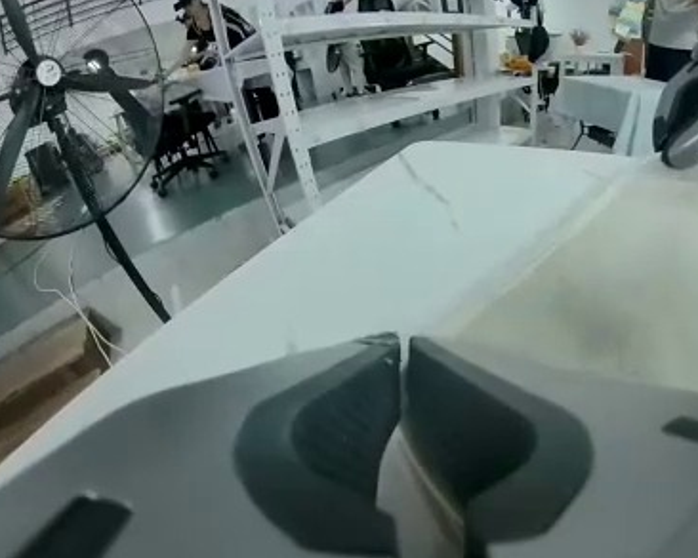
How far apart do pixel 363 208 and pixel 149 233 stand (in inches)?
65.99

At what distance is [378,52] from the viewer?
1.939 meters

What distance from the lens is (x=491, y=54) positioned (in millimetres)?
1714

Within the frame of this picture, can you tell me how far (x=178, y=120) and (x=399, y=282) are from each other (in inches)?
88.95

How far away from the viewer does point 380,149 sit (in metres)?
1.956

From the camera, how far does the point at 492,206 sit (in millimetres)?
209

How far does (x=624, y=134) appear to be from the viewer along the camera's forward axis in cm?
81.5

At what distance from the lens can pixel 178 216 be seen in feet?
5.138

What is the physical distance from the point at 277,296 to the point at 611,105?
163.9 cm

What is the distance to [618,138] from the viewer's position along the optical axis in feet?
2.775

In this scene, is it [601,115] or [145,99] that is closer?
[145,99]

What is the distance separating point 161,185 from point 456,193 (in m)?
2.245

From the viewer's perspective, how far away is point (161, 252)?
1.337 metres

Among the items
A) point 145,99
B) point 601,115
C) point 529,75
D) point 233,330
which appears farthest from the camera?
point 529,75

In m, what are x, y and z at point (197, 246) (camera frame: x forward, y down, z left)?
(1.383, -0.132, 0.749)

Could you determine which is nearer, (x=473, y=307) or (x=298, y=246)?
(x=473, y=307)

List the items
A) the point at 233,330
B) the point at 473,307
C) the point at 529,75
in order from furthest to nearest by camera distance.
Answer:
the point at 529,75
the point at 233,330
the point at 473,307

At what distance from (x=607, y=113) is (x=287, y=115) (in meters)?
1.482

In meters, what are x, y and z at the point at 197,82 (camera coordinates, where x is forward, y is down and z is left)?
(1.587, -1.246, 1.093)

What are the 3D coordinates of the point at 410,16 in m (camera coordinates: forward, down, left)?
(0.803, -1.016, -0.209)

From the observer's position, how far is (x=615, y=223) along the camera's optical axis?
154 mm

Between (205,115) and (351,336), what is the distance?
7.423 ft

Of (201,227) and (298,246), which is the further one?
(201,227)
